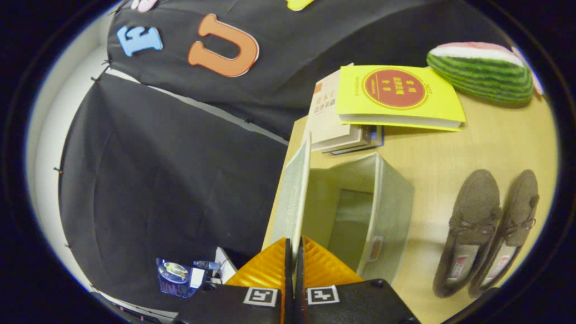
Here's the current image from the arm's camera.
Operator: Looking at this photo, is the point at <404, 194> farther from the camera than the point at <149, 126>? Reply YES or NO.
Robot: NO
Operator: What's the distance from my viewpoint to the point at <281, 163>? Use a full sentence.
Robot: Looking through the camera, the point at <281, 163> is about 112.4 centimeters away.
Operator: How far are the point at <404, 194> and the point at <281, 163> from each other? Use a full sentence.
Robot: The point at <281, 163> lies at a distance from the point at <404, 194> of about 90.2 centimeters.
Operator: How far away from the viewer does the point at <163, 177> sit? Use a full sentence.
Robot: The distance between the camera and the point at <163, 177> comes out to 91.8 centimeters.
Operator: Report the depth value at the point at <398, 142>. Use a full sentence.
Robot: In camera coordinates, the point at <398, 142> has a depth of 37.2 centimeters.
Operator: Estimate the real-world distance between the point at <163, 177> and the point at <218, 231>. Use a full sentence.
Robot: The distance separating the point at <163, 177> and the point at <218, 231> is roughly 54.4 centimeters.
